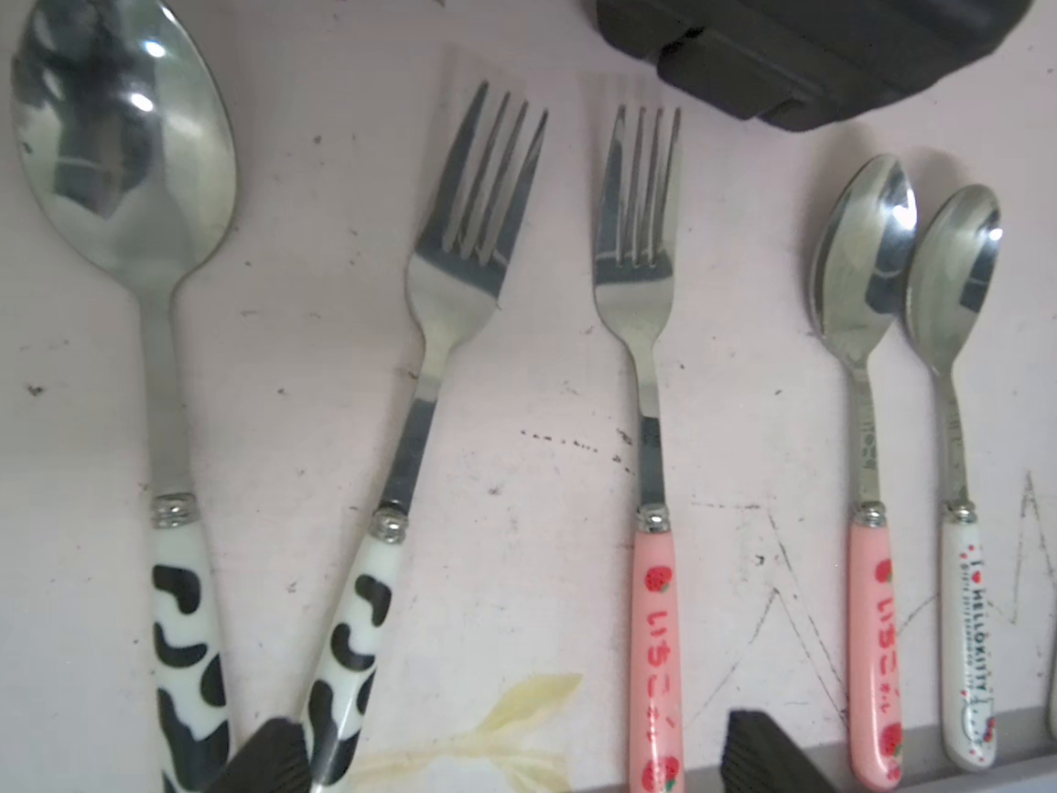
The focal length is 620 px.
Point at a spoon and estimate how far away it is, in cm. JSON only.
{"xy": [957, 252], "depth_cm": 18.1}
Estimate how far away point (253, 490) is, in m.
0.143
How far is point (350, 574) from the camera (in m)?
0.151
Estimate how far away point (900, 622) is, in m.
0.204
